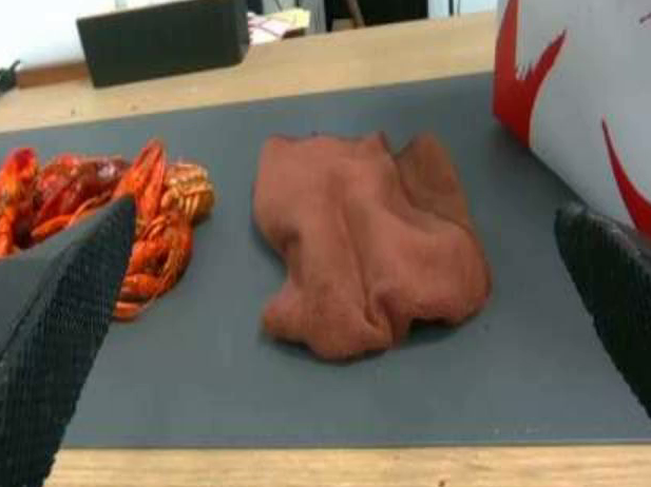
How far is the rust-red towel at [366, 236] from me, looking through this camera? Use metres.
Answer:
0.291
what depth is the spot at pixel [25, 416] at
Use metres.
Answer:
0.079
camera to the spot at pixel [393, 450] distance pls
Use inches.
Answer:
8.8
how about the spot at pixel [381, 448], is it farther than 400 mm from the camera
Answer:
No
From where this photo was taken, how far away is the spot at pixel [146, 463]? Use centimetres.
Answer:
23.4
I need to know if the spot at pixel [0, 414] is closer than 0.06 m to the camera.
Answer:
No
